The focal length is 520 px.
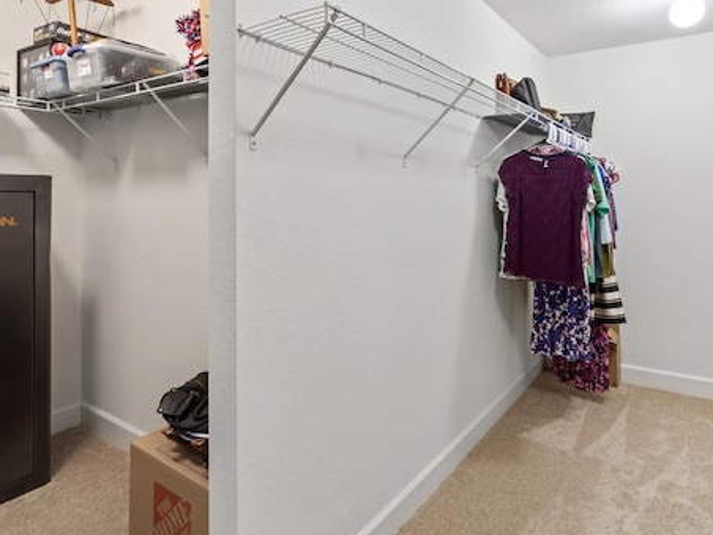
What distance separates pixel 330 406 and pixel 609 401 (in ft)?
7.95

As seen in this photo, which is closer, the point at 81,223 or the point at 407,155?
the point at 407,155

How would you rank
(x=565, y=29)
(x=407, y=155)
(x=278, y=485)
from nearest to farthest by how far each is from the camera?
1. (x=278, y=485)
2. (x=407, y=155)
3. (x=565, y=29)

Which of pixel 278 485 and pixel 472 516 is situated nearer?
pixel 278 485

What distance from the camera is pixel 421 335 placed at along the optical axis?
221 cm

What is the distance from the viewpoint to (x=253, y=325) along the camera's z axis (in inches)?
55.8

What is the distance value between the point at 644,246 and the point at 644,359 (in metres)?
0.79

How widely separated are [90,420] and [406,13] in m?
2.64

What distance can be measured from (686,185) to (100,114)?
3622mm

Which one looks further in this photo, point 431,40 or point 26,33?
point 26,33

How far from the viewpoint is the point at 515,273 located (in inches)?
113

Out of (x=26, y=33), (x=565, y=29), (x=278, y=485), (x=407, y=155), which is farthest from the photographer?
(x=565, y=29)

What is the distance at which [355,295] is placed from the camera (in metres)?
1.79

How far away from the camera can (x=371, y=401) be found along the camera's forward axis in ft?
6.25

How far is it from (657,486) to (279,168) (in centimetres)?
222

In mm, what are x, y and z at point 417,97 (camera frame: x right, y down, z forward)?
(248, -699, 2116)

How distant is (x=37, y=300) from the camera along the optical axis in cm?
232

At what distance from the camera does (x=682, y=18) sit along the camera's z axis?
103 inches

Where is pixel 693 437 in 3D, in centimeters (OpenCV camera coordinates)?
(182, 92, 288)

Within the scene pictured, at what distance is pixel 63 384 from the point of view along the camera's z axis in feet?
9.53

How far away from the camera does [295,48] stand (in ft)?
4.98

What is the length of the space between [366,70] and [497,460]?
1.94 m

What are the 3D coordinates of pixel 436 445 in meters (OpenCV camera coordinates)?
(0.35, 0.79, 2.36)
